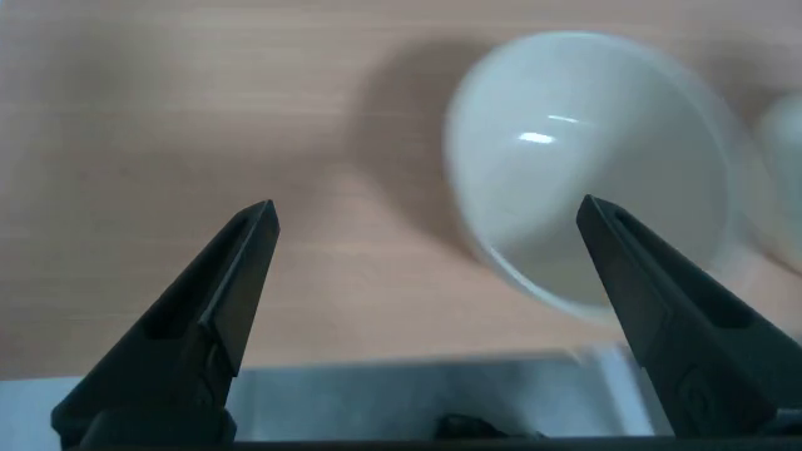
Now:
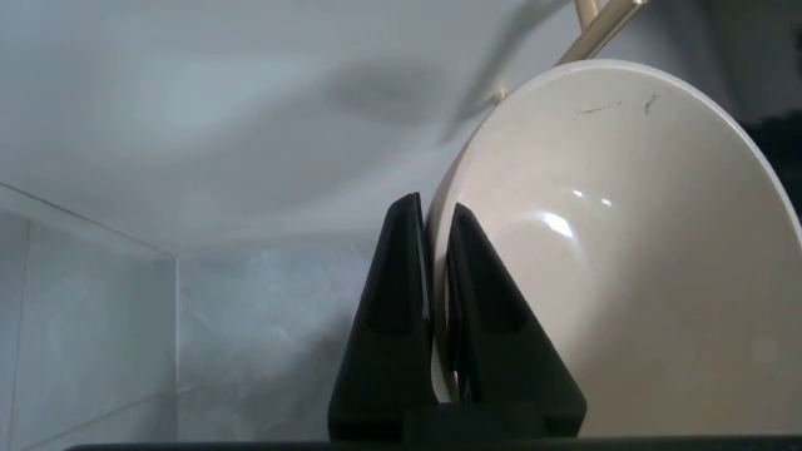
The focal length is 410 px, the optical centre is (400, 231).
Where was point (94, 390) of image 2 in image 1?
out of view
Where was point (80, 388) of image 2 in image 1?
out of view
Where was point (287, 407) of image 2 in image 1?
out of view
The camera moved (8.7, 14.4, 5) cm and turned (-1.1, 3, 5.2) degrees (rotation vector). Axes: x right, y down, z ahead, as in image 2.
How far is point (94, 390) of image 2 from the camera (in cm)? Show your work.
Match in image 1: out of view, so can't triangulate
Depth ~ 49.1 cm
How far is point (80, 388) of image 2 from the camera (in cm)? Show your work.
Match in image 1: out of view, so can't triangulate
Depth ~ 46.8 cm
